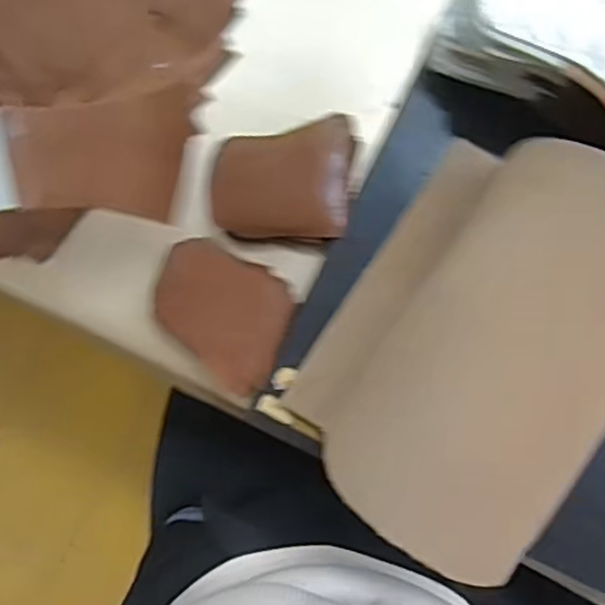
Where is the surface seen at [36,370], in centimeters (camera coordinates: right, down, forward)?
(-46.9, 12.8, 130.8)

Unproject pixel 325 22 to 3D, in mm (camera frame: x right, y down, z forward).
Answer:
(18, -177, 445)

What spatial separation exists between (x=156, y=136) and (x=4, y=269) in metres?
0.141

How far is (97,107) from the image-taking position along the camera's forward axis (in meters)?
0.359

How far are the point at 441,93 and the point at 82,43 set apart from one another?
8.25 inches

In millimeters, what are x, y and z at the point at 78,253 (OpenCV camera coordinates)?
(-137, -29, 457)

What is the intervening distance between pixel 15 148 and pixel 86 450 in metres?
1.104

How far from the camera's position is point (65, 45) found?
42.1 cm

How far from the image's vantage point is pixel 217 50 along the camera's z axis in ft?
1.445

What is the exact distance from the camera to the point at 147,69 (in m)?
0.433

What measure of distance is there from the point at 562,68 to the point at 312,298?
0.186 meters

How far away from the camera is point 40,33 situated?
16.45 inches

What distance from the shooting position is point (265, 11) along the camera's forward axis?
1.450 feet

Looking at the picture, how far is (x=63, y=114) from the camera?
0.349m

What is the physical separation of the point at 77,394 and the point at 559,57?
1.197 m

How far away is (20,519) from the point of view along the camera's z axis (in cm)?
130.2

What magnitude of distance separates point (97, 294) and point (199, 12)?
0.183 metres

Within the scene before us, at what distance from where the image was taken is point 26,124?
1.118 feet
